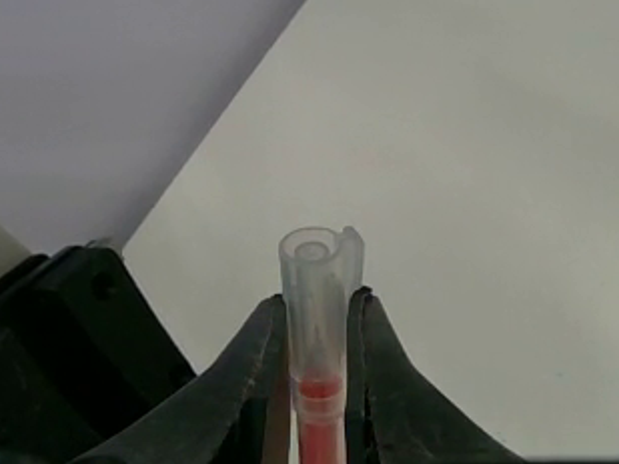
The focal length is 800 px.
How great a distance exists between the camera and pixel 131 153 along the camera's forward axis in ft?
2.377

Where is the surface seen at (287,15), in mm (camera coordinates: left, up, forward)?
(19, 197, 715)

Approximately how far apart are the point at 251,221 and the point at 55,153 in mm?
218

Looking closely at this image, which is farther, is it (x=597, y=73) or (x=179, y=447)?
(x=597, y=73)

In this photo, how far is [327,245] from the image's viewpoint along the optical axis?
0.145m

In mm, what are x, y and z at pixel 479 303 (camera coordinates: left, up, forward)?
(-87, -36, 401)

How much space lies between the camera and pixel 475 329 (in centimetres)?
39.6

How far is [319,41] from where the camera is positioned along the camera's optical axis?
64.0cm

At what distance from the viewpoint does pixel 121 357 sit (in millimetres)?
208

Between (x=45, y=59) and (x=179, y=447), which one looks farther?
(x=45, y=59)

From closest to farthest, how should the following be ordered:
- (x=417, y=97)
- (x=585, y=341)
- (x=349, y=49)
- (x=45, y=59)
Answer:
1. (x=585, y=341)
2. (x=417, y=97)
3. (x=349, y=49)
4. (x=45, y=59)

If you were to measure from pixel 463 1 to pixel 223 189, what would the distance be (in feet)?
0.790

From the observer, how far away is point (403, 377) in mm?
102

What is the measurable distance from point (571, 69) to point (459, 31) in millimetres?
107

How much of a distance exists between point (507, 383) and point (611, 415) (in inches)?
2.17

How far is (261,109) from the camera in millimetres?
657

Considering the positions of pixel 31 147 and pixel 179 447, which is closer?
pixel 179 447

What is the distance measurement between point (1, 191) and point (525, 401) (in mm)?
513

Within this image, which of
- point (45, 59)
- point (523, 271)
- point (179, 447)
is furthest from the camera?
point (45, 59)

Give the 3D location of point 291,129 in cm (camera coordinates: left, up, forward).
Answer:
(1.3, 7.9, 60.9)

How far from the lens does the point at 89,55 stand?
669mm

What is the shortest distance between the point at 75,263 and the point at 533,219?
0.259m

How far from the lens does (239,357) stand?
113 millimetres
